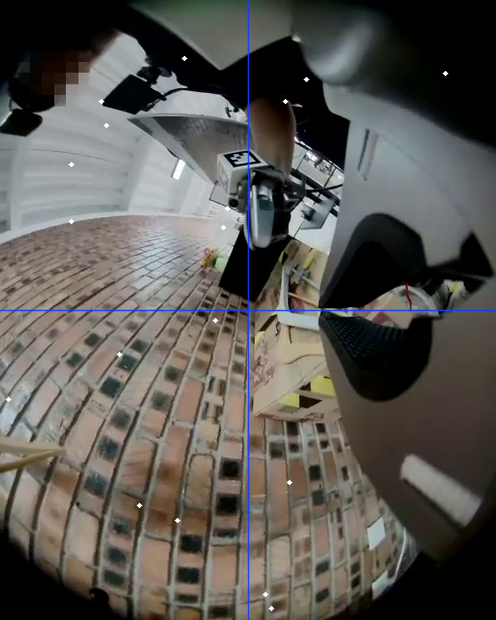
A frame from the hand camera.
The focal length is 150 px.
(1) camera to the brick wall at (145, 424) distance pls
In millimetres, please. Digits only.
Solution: 219
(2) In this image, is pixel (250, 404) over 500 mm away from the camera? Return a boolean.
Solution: False
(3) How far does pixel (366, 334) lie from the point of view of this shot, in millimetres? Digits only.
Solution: 73
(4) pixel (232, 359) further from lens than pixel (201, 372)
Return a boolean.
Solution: True
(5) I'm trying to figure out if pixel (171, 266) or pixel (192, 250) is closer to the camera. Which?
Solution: pixel (171, 266)
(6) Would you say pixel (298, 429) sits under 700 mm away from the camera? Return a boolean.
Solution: True
